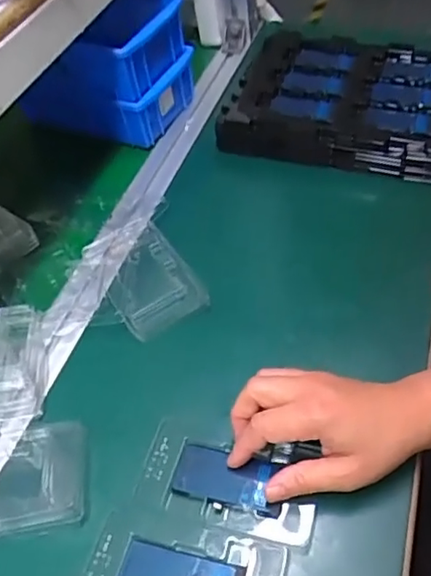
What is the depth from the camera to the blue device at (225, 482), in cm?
41.3
